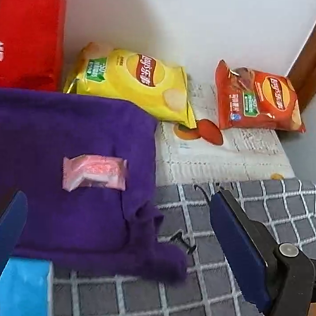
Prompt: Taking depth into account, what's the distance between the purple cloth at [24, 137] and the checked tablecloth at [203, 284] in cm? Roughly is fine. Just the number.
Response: 26

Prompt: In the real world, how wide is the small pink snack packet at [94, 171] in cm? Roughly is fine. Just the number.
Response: 3

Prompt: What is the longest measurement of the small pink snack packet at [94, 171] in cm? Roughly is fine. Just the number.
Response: 7

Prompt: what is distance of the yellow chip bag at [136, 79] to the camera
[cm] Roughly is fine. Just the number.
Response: 38

